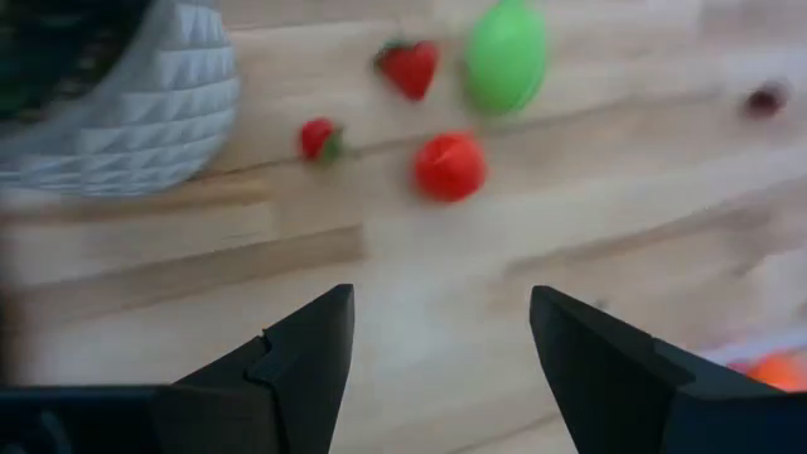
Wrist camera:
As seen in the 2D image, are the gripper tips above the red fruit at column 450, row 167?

no

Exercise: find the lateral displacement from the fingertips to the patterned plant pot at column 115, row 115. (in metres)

left: 0.107 m

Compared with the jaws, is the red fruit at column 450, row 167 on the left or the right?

right

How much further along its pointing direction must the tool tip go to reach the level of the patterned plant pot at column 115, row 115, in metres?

approx. 0.042 m

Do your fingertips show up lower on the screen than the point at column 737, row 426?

no

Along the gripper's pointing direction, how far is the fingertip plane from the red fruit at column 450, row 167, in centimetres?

approx. 13.9 cm

